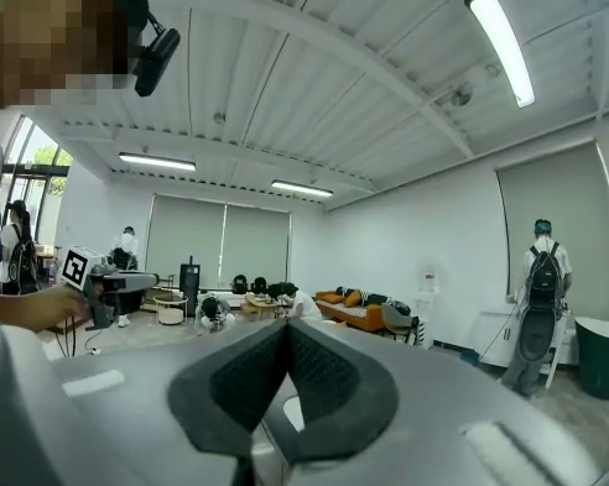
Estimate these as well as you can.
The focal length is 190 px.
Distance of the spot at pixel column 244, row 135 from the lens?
About 2209 mm.
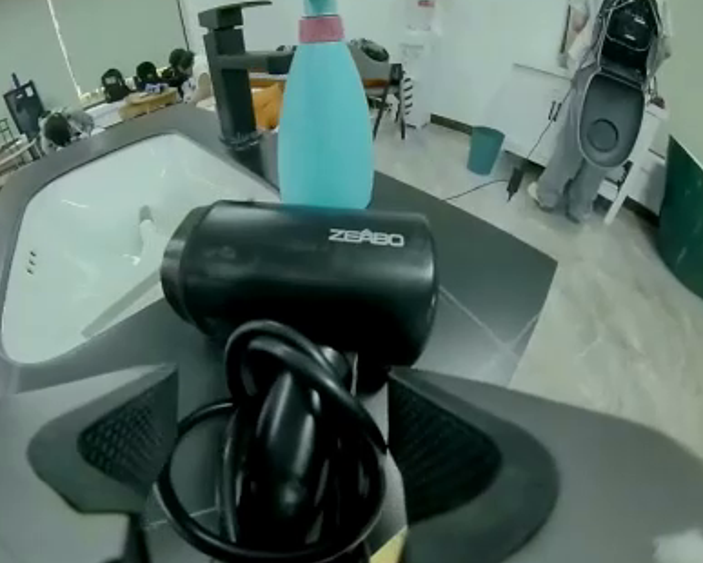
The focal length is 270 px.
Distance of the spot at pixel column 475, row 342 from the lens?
About 173 mm.
